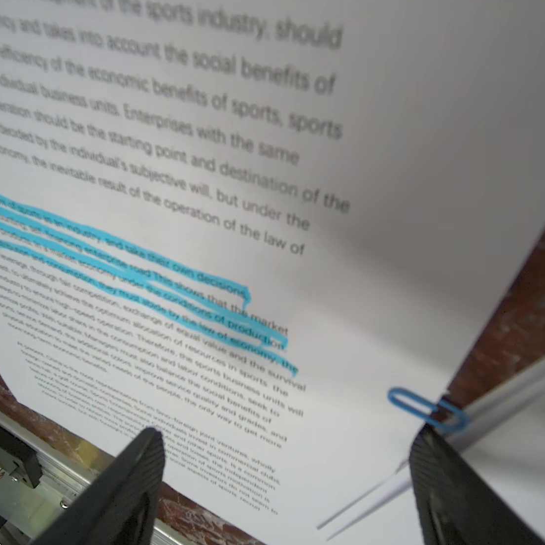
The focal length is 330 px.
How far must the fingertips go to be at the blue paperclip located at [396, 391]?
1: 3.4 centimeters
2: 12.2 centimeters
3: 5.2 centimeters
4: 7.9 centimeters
1: 3.4 centimeters

